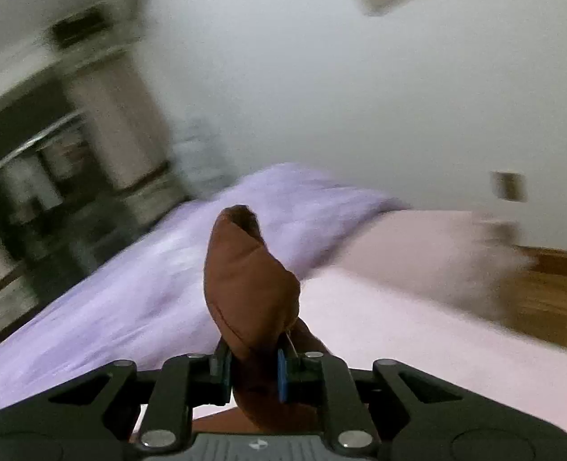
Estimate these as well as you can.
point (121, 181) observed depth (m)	2.29
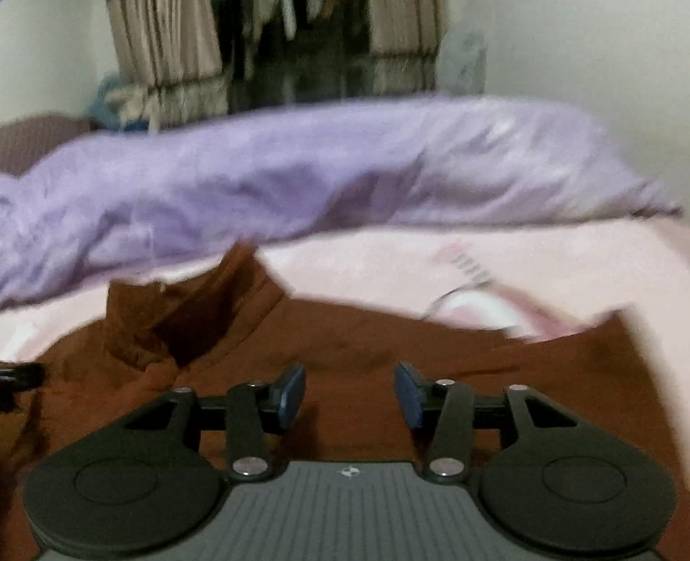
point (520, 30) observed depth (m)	1.30
